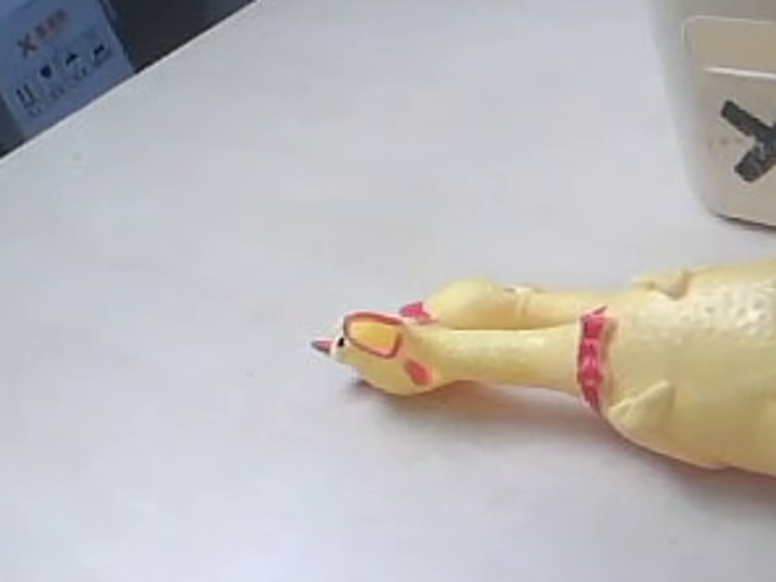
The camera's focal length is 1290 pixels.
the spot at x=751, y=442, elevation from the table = 3.7 cm
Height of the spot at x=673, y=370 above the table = 5.6 cm
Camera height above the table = 37.5 cm
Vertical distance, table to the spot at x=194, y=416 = 0.0 cm
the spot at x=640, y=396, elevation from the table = 4.5 cm
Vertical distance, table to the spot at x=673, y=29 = 11.5 cm
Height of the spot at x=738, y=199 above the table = 1.9 cm
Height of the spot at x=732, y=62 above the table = 9.8 cm
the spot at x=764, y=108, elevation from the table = 7.8 cm
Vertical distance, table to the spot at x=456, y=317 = 3.5 cm
